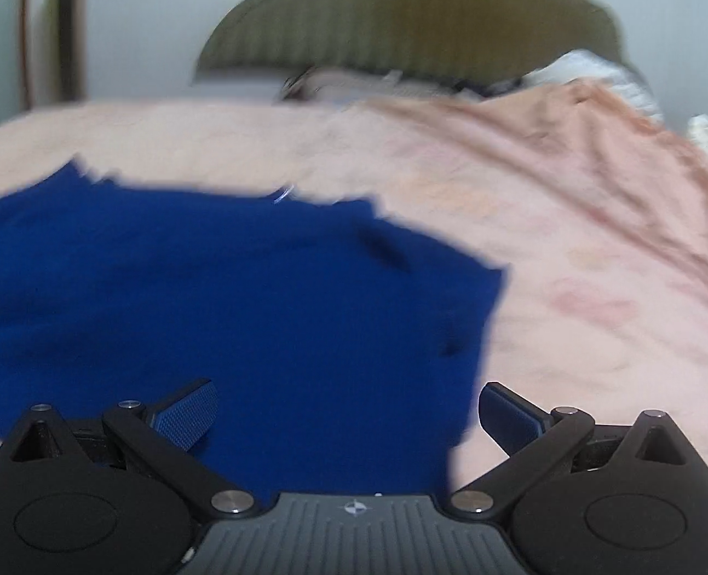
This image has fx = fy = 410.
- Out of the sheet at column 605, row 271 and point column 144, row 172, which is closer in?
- The sheet at column 605, row 271.
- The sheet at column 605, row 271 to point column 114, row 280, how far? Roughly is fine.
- My estimate is 0.38 m.
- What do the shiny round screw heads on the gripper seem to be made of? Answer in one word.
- Metal
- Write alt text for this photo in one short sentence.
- A gripper points towards a piece of blue clothing or cloth lying on a bed.
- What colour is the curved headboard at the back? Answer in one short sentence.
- The headboard is olive green.
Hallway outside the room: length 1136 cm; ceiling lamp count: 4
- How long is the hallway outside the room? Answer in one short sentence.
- The hallway is 1136 cm long.
